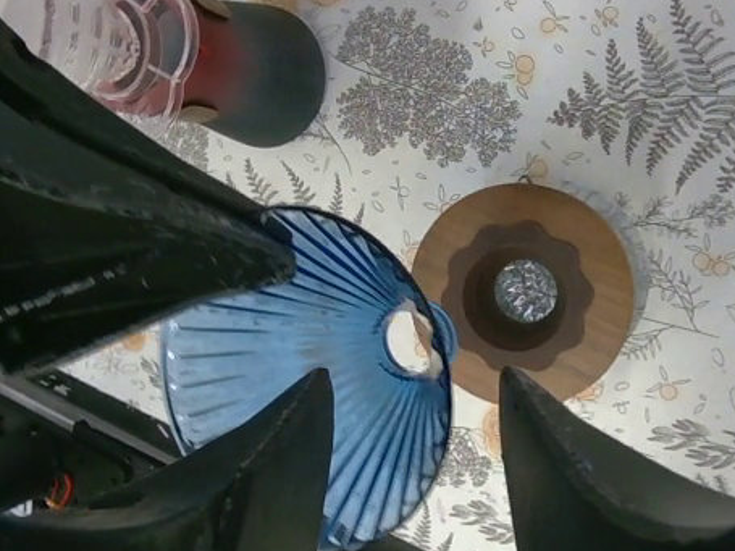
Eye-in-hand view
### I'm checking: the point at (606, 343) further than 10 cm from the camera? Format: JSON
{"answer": true}

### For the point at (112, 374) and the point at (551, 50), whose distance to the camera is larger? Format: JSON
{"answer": "point at (112, 374)"}

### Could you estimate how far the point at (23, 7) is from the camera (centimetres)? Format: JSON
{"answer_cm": 22.3}

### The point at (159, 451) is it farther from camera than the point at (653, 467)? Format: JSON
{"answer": true}

